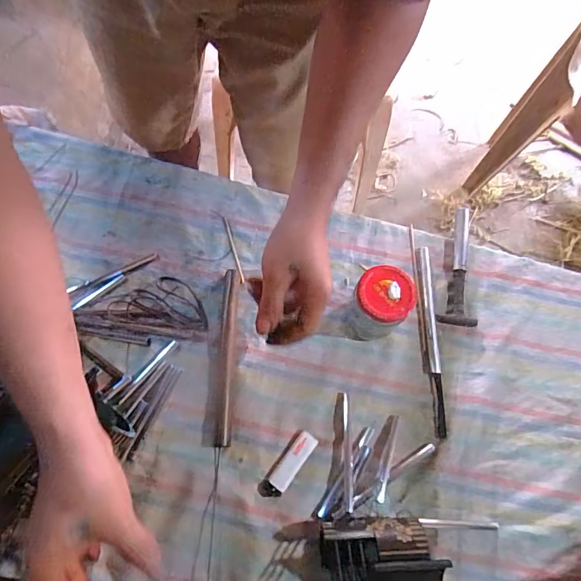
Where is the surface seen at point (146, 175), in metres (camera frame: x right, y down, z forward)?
(-0.203, -0.163, 0.616)

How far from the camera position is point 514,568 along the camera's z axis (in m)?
0.473

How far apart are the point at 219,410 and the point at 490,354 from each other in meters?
0.342

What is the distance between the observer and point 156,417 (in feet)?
1.637

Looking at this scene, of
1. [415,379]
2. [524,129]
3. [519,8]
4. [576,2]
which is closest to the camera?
[415,379]

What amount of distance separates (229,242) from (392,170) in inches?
33.48

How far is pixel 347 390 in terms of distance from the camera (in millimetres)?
529

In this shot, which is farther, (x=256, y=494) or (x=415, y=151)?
(x=415, y=151)

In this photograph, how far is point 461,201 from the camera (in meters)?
1.249

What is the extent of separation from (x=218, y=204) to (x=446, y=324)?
348 mm

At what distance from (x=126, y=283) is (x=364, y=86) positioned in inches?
14.34

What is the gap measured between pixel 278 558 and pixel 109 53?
67.0 centimetres

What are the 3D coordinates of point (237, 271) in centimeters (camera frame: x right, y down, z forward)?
(-6.9, -2.5, 56.8)

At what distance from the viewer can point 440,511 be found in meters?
0.489

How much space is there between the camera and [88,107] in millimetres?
1262

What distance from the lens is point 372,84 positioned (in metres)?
0.404

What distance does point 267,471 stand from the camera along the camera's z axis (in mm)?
487

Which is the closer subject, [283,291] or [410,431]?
[283,291]

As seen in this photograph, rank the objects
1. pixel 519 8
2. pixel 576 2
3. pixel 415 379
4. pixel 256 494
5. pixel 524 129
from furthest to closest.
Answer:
1. pixel 519 8
2. pixel 576 2
3. pixel 524 129
4. pixel 415 379
5. pixel 256 494

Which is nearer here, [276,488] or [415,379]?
[276,488]

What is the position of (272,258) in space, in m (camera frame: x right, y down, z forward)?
(-0.017, -0.030, 0.409)

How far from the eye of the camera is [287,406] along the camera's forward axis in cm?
51.9

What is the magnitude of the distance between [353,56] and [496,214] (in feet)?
3.326
